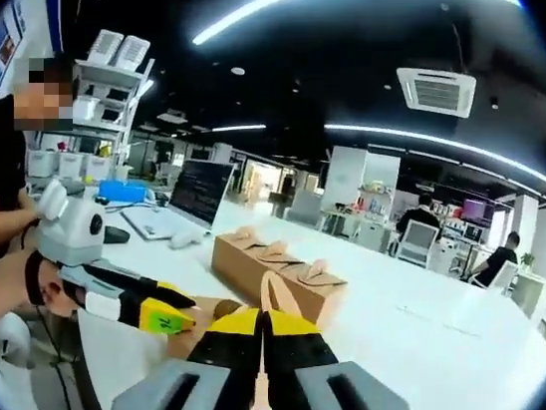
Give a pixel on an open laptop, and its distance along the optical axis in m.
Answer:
[195,196], 0.796 m

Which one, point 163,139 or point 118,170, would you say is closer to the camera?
point 118,170

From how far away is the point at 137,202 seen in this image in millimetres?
903

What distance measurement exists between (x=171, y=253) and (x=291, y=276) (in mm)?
327

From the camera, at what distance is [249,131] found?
214.03 inches

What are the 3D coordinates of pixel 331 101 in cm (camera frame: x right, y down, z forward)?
(104.6, -183.9, 330.8)

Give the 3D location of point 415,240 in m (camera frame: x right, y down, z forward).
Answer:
(1.808, 0.434, 2.176)

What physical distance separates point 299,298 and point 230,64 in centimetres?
349.6

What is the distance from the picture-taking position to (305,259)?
680mm

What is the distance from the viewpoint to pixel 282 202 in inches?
208.43

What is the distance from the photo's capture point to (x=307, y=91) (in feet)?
10.52

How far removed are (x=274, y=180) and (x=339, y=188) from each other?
5.547 ft

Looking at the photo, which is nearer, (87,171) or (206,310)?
(206,310)

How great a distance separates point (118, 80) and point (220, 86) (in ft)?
7.85

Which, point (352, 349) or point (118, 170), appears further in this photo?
point (118, 170)

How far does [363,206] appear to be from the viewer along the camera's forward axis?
3798 millimetres

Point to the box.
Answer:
[202,315]

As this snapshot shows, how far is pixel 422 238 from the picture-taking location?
2.12 m

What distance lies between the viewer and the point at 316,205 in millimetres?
3386
